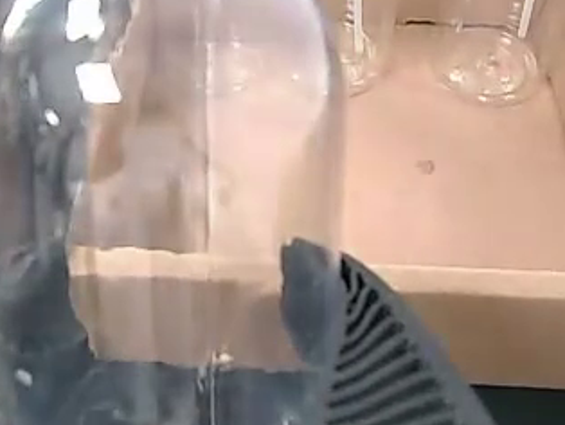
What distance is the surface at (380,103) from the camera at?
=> 26.8 cm.
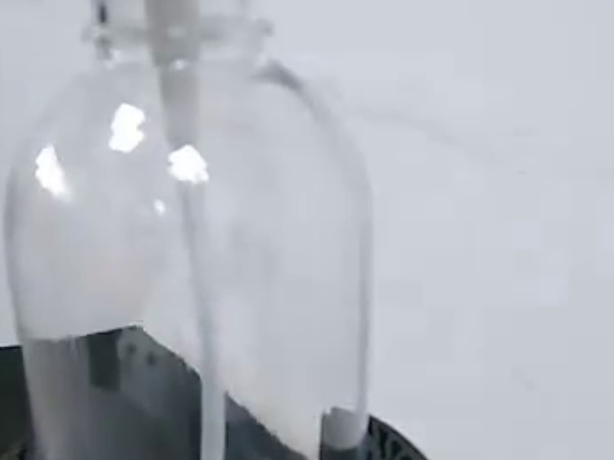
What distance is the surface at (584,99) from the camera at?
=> 41.8 cm.
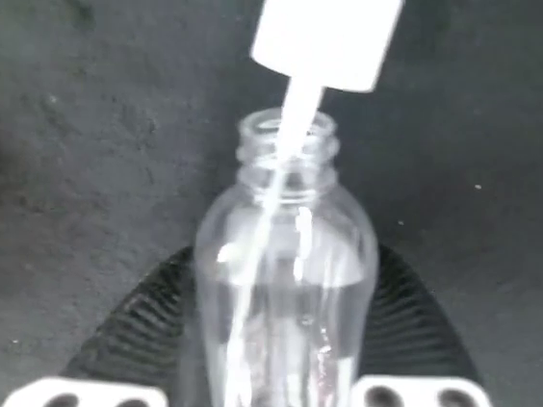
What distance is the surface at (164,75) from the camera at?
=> 11.0 cm.
